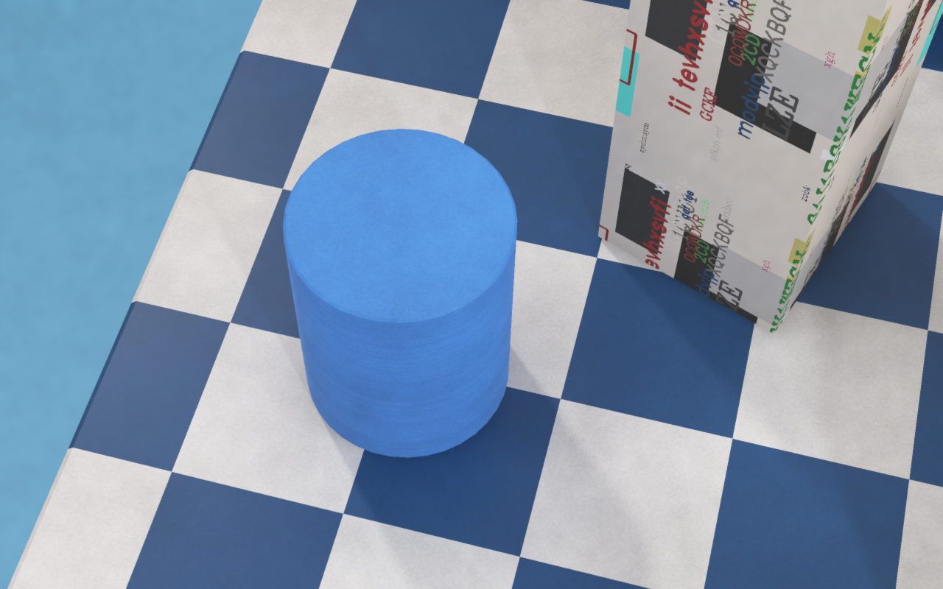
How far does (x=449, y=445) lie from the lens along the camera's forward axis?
0.472 metres

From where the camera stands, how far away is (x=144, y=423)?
478 millimetres

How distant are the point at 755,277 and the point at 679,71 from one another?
0.263 ft

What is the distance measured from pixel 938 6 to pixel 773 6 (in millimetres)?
80

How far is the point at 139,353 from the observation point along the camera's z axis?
0.491 metres

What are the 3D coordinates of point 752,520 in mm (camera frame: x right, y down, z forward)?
(82, 66, 463)

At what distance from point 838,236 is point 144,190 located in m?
1.196

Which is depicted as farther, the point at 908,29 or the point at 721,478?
the point at 721,478

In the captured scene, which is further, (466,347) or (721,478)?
(721,478)

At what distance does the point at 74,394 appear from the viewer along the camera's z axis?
1492 mm

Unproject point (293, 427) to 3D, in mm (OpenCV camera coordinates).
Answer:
(-53, 40, 478)

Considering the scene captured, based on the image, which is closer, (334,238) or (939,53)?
(334,238)

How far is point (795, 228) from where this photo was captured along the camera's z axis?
44.9cm

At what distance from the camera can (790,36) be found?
0.393 m

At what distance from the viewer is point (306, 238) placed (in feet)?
1.370

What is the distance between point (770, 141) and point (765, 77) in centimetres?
2.4

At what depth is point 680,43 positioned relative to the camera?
1.376 feet

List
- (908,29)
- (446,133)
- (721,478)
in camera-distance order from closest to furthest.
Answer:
(908,29)
(721,478)
(446,133)

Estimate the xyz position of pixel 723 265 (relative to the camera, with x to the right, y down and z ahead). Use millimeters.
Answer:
(76, -9, 484)

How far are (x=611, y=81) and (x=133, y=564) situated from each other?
0.229 m

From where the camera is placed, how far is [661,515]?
18.27 inches

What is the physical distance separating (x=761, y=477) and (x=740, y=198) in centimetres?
8.4

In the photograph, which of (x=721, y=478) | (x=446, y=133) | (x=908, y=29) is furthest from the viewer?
(x=446, y=133)
